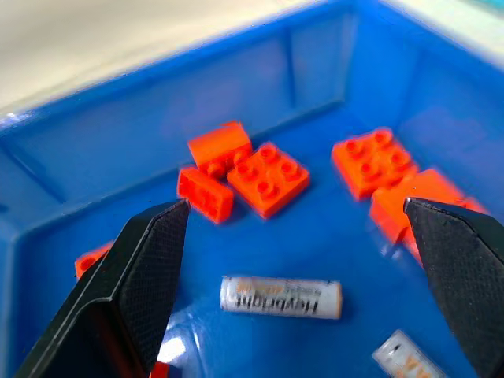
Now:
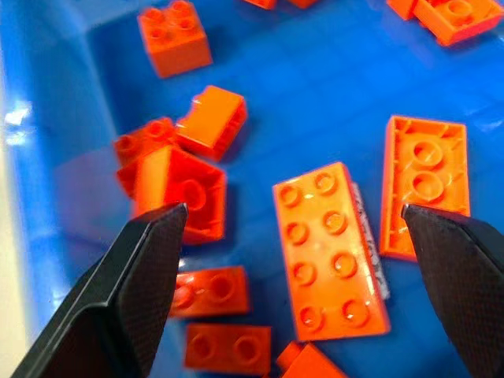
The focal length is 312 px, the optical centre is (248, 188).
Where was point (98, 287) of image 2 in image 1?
on the gripper
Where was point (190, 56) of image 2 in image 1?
hidden
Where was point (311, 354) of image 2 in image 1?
out of view
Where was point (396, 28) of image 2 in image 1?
[392, 248]
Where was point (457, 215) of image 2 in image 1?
on the gripper
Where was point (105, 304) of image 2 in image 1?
on the gripper
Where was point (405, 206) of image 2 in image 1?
on the gripper
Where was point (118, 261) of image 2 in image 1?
on the gripper
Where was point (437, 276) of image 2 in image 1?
on the gripper
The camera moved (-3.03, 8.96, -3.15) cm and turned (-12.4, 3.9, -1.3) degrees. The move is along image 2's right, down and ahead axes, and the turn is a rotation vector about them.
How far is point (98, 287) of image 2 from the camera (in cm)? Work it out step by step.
In image 1: it moves with the camera, so can't triangulate
Estimated depth ≈ 6.0 cm
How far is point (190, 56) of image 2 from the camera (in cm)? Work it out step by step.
In image 1: hidden, so can't triangulate
Estimated depth ≈ 16.8 cm
